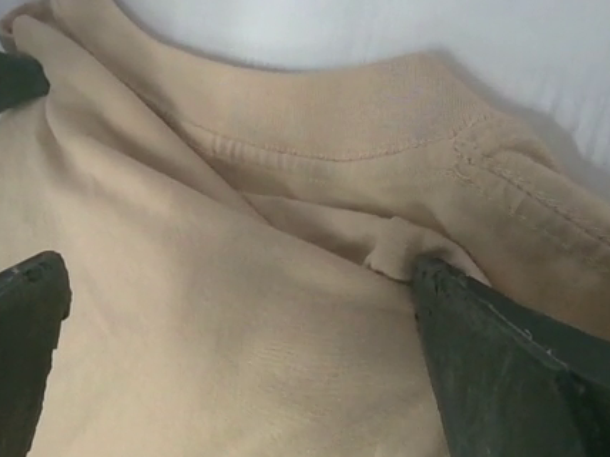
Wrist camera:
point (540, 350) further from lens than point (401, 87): no
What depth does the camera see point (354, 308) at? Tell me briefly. Depth: 15.9 centimetres.
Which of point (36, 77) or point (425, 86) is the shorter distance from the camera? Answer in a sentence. The nearer one is point (425, 86).
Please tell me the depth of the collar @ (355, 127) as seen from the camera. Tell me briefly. Somewhere near 15.8 centimetres.
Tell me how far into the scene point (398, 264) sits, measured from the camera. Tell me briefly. Close to 15.2 centimetres.
